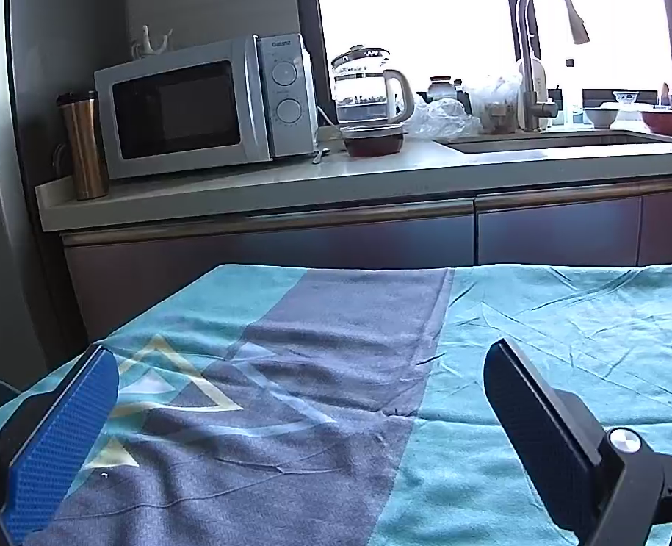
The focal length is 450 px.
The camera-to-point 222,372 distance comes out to 34cm.
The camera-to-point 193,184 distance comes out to 73cm.
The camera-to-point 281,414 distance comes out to 29cm.
